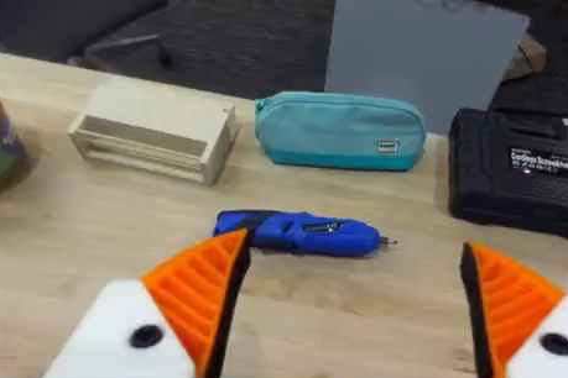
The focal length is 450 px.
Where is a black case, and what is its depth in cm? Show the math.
Position in the image: (533, 178)
Edges: (531, 230), (542, 125)
Span in pixels = sqrt((542 - 531)^2 + (230 - 125)^2) = 106 px
True span ≈ 15.3 cm
Distance from the camera = focal length * true span / span in pixels = 450 * 15.3 / 106 = 65.0 cm
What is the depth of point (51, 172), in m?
0.609
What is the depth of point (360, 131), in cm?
61.6
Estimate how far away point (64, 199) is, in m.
0.590
